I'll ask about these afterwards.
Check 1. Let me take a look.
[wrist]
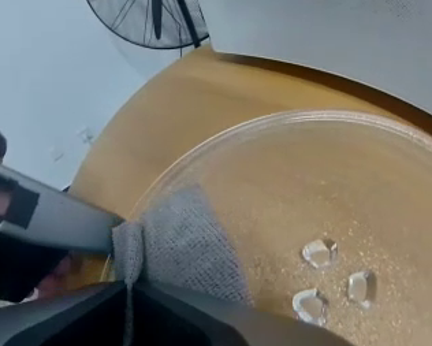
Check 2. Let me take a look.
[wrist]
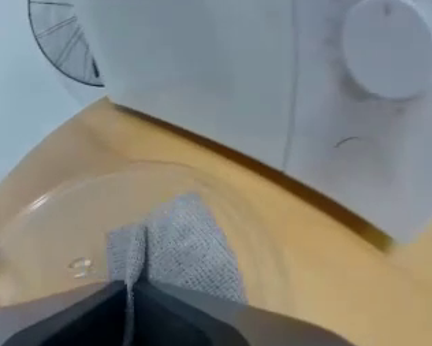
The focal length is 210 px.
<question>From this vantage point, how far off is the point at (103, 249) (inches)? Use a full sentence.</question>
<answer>Along the camera's viewing axis, the point at (103, 249) is 5.1 in out.</answer>
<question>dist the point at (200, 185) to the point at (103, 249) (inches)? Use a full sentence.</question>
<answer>Going straight from the point at (200, 185) to the point at (103, 249) covers 3.6 in.</answer>
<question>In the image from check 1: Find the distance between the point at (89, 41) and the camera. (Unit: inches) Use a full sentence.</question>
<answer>In camera coordinates, the point at (89, 41) has a depth of 35.1 in.</answer>
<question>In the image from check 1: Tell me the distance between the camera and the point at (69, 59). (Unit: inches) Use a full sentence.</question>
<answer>Measured from the camera, the point at (69, 59) is 34.1 in away.</answer>
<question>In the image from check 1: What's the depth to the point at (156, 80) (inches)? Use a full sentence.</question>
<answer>The point at (156, 80) has a depth from the camera of 14.9 in.</answer>
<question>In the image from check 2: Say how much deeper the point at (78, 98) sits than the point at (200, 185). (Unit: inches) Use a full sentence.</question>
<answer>The depth of the point at (78, 98) exceeds that of the point at (200, 185) by 35.5 in.</answer>
